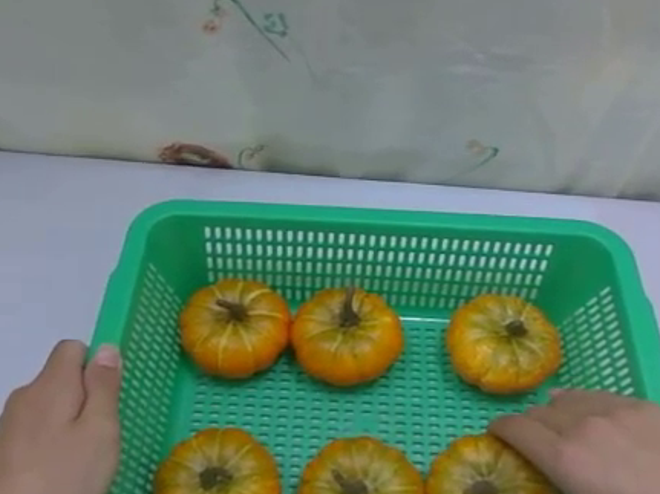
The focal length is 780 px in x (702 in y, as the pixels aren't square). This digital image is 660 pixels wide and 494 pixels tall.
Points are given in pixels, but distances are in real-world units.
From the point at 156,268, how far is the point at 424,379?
0.702 feet

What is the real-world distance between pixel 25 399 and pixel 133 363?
0.085 m

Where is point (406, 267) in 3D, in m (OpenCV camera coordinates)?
(0.058, 0.017, 0.606)

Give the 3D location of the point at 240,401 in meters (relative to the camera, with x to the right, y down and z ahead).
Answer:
(-0.064, 0.121, 0.573)

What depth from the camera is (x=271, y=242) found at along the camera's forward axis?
0.621 meters

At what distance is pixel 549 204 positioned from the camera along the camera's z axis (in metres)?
0.695

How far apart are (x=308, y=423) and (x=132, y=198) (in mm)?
284

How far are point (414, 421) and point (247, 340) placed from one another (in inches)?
5.36

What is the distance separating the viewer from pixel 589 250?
0.554 meters

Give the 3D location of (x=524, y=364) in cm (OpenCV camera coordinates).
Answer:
(13.2, 8.7, 54.6)

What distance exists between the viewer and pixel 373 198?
0.700m

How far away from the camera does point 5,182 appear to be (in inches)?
27.06

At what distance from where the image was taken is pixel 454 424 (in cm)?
57.3

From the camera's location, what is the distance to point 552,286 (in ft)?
1.891

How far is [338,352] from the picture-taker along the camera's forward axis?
0.547 metres

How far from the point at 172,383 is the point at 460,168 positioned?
1.024 ft

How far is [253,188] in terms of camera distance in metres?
0.703

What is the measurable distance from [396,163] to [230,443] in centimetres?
30.3
